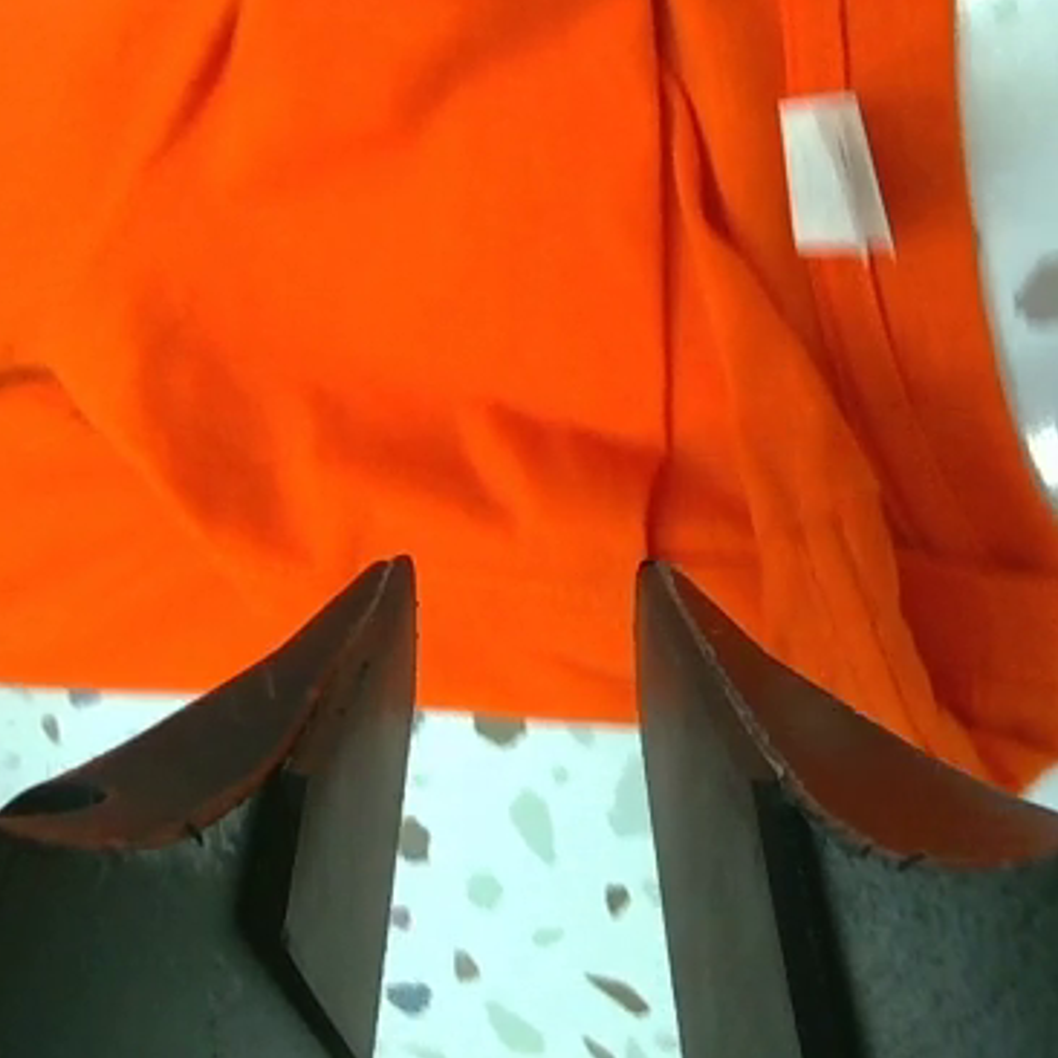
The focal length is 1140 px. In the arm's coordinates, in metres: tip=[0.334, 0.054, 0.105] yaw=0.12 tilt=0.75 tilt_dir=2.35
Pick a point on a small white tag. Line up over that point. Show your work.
Small white tag: pixel (839, 215)
Where the gripper would land: (725, 441)
Offset right in the image ≈ 0.016 m
Offset up in the image ≈ 0.041 m
Image right, in the arm's axes = (cos(yaw), sin(yaw)) = (cos(0.12), sin(0.12)) = (0.993, 0.120)
Image up, in the arm's axes = (-sin(yaw), cos(yaw)) = (-0.120, 0.993)
Move = offset right · image right + offset up · image up = 0.016 · (0.993, 0.120) + 0.041 · (-0.120, 0.993) = (0.011, 0.043) m
Target = tip + move = (0.334, 0.054) + (0.011, 0.043) = (0.345, 0.097) m
Distance to move = √(0.011² + 0.043²) = 0.044 m
Lined up before moving (within 0.02 m)? 0.044 ≥ 0.02, so no
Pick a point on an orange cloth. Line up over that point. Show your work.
Orange cloth: pixel (299, 218)
Where the gripper would land: (725, 441)
Offset right in the image ≈ -0.109 m
Offset up in the image ≈ 0.034 m
Image right, in the arm's axes = (cos(yaw), sin(yaw)) = (cos(0.12), sin(0.12)) = (0.993, 0.120)
Image up, in the arm's axes = (-sin(yaw), cos(yaw)) = (-0.120, 0.993)
Move = offset right · image right + offset up · image up = -0.109 · (0.993, 0.120) + 0.034 · (-0.120, 0.993) = (-0.112, 0.021) m
Target = tip + move = (0.334, 0.054) + (-0.112, 0.021) = (0.222, 0.075) m
Distance to move = √((-0.112)² + 0.021²) = 0.114 m
Lined up before moving (within 0.02 m)? 0.114 ≥ 0.02, so no
